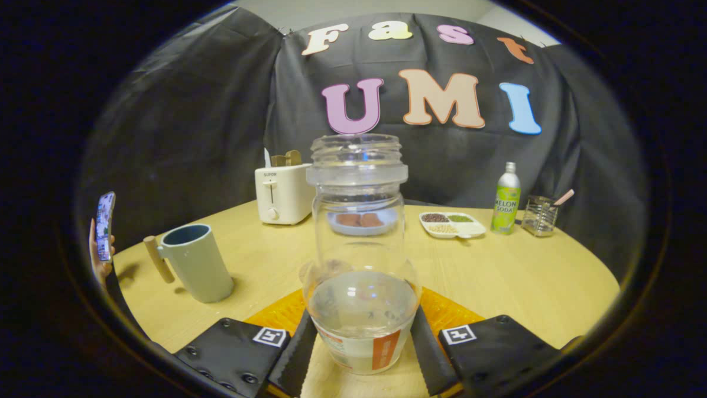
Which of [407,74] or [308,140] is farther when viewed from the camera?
[308,140]

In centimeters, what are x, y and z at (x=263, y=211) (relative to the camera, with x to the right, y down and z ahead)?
(-27.1, 3.9, 53.8)

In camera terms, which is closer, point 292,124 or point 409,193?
point 409,193

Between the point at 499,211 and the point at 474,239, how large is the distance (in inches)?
4.63

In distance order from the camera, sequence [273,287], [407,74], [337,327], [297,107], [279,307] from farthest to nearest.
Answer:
[297,107] → [407,74] → [273,287] → [279,307] → [337,327]

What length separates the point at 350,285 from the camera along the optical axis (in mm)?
82

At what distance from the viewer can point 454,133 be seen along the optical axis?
73.1cm

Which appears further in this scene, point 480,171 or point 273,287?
point 480,171

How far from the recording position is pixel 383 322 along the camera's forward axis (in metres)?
0.08

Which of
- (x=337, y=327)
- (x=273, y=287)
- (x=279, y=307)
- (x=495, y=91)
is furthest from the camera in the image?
(x=495, y=91)

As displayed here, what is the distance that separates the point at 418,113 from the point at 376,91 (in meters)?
0.26

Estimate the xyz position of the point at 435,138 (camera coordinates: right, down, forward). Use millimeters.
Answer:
(362, -315, 776)

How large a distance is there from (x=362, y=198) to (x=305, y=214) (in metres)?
0.54

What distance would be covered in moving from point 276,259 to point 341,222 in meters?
0.35

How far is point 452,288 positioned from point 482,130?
0.79m

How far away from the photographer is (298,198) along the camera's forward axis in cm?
56.5

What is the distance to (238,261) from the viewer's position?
349 millimetres

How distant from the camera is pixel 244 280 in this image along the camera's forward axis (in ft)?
0.92

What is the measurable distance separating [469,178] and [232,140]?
4.182 feet

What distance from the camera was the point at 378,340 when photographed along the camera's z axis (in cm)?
7.5

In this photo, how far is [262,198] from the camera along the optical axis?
525 mm

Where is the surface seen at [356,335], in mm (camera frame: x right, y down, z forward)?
(0, 78, 74)

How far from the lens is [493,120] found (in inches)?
25.03
